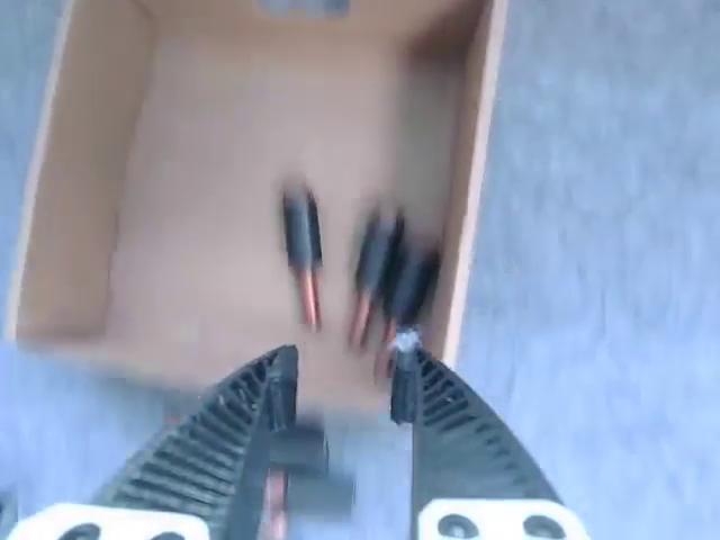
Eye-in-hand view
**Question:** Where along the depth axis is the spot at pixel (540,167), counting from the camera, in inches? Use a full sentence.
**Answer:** The estimated depth of the spot at pixel (540,167) from the camera is 10.4 in.

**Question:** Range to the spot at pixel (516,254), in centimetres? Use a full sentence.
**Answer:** Looking through the camera, the spot at pixel (516,254) is about 26.4 cm away.

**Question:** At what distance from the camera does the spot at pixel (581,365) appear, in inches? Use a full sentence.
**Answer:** The spot at pixel (581,365) sits 10.2 in from the camera.

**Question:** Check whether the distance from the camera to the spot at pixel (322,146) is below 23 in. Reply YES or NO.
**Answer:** YES

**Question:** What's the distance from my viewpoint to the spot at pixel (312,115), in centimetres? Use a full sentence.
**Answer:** Along the camera's viewing axis, the spot at pixel (312,115) is 27.8 cm out.

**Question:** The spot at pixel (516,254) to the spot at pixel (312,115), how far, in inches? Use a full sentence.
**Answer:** In the real scene, the spot at pixel (516,254) and the spot at pixel (312,115) are separated by 5.3 in, point to point.

